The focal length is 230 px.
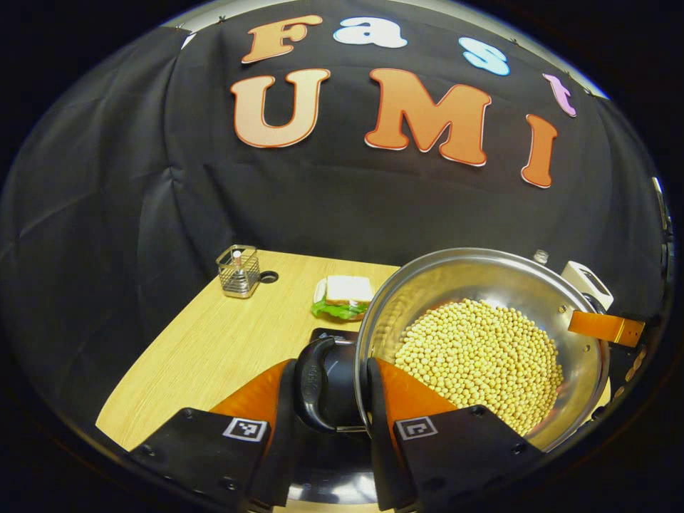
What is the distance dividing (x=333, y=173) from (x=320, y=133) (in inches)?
5.19

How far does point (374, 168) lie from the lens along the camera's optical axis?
55.7cm

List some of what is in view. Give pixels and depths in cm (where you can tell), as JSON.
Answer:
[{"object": "sandwich", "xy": [343, 296], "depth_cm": 47.1}, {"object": "wire holder", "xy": [237, 270]}, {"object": "pot", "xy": [477, 341], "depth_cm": 18.2}, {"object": "wooden table", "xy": [214, 341], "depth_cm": 34.7}]

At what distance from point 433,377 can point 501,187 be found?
657 millimetres

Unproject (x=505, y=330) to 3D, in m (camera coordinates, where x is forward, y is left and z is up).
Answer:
(0.189, -0.181, -0.091)

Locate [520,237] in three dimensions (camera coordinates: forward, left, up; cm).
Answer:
(58.0, -59.4, 7.2)

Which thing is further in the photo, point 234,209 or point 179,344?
point 234,209

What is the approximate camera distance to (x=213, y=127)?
0.53 meters

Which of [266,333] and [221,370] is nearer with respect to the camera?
[221,370]

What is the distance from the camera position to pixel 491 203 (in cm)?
56.5

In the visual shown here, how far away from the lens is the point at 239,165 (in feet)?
1.95

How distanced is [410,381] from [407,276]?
106mm

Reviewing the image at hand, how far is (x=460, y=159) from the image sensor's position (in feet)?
1.66

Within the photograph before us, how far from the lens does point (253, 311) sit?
446mm

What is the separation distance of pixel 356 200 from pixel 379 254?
0.20m

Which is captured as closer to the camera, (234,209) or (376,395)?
(376,395)

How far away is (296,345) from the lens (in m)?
0.38

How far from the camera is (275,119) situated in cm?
50.6
